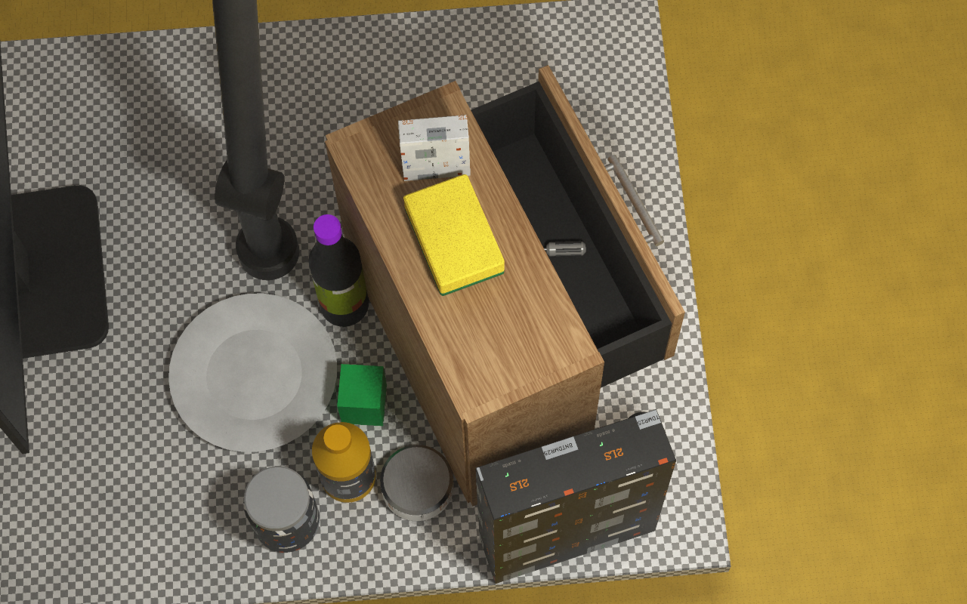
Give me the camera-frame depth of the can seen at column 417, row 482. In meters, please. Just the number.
2.09
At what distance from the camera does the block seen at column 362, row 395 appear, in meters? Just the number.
2.10
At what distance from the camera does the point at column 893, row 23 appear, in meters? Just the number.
3.07
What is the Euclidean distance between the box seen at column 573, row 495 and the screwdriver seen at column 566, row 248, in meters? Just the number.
0.33
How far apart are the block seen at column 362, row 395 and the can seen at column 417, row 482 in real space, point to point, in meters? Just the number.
0.12
